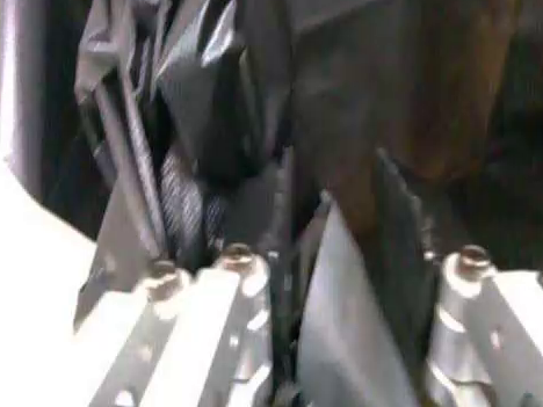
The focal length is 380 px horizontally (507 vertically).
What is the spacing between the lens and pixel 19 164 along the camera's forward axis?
0.485 feet

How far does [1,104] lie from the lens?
0.143 m

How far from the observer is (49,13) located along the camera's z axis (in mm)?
139

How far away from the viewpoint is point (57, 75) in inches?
5.76

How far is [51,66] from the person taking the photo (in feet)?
0.474

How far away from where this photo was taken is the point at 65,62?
14.7 centimetres

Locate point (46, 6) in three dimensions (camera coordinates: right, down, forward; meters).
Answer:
(-0.080, -0.053, 0.138)

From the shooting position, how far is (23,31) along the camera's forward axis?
137 millimetres

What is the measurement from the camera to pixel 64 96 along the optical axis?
0.150 metres

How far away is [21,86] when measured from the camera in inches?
5.57
